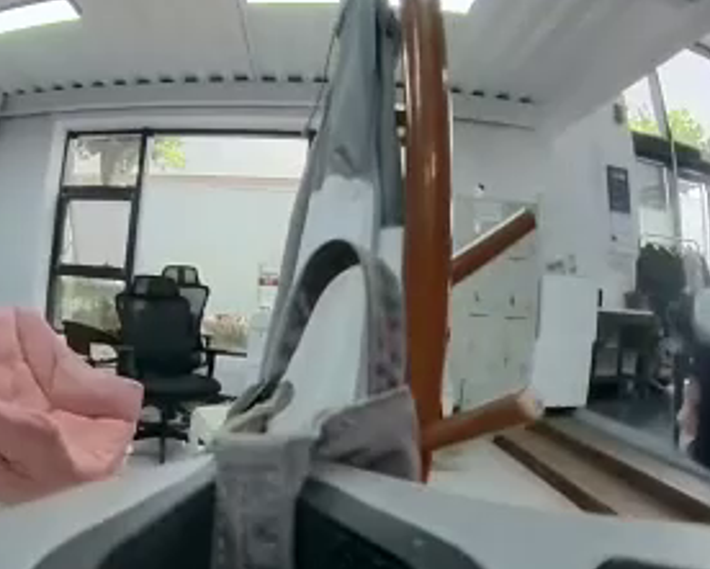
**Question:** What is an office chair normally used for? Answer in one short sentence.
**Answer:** It is used for sitting on, usually while working at a desk.

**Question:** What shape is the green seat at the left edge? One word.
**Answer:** Pink

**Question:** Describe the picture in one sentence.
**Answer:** A grey strap and fabric hang by a brown wooden post with pegs in a bright room with chairs, white cabinets and large windows.

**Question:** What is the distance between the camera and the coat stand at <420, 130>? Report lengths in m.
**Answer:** Looks like 0.25 m.

